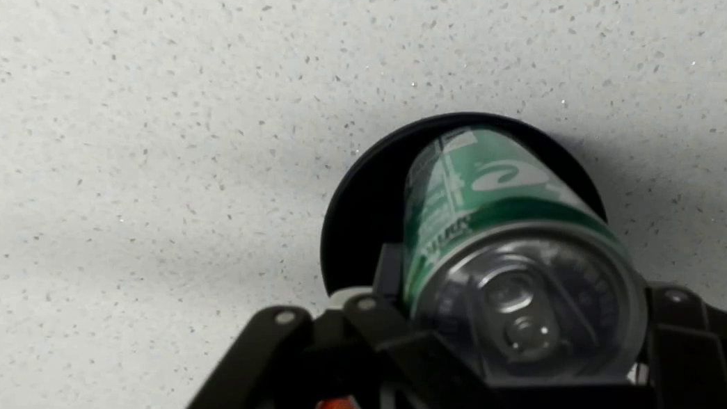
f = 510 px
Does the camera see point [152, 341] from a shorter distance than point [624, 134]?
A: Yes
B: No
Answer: B
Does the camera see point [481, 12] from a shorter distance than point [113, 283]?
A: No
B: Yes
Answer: B
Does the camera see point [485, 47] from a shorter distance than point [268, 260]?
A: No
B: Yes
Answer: B
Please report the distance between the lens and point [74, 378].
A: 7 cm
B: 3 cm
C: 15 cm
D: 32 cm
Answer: D
